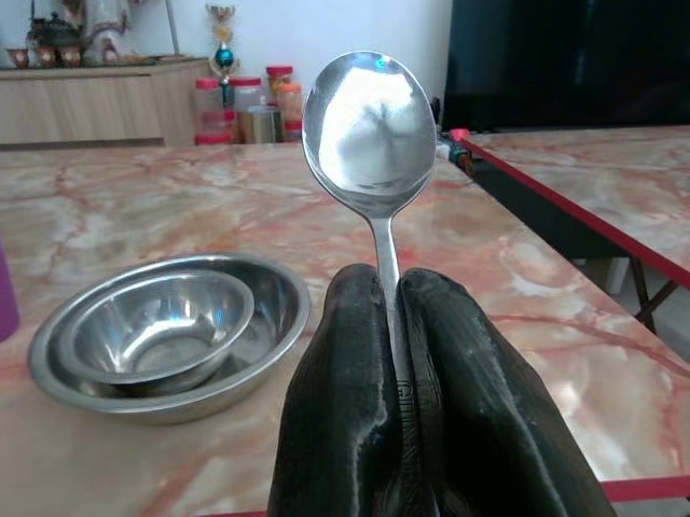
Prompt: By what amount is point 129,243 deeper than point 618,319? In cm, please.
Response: 14.1 centimetres

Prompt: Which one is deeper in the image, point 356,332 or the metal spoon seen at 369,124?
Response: The metal spoon seen at 369,124

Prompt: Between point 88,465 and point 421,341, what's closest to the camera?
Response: Point 421,341

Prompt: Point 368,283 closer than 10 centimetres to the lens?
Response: Yes

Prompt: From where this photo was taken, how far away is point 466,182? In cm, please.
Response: 66.5 centimetres

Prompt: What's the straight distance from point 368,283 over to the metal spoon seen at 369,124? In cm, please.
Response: 6.6 centimetres

